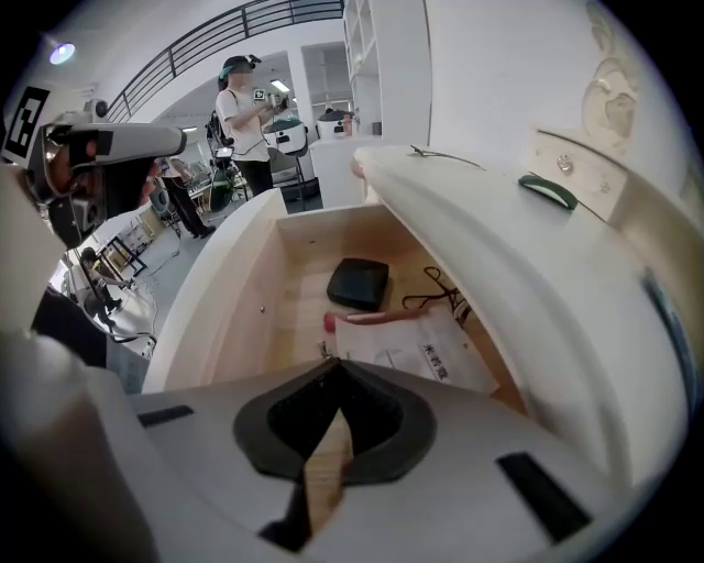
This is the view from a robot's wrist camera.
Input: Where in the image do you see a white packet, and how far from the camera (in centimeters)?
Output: [425, 354], 14 centimeters
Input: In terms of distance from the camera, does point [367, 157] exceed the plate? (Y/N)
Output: Not in frame
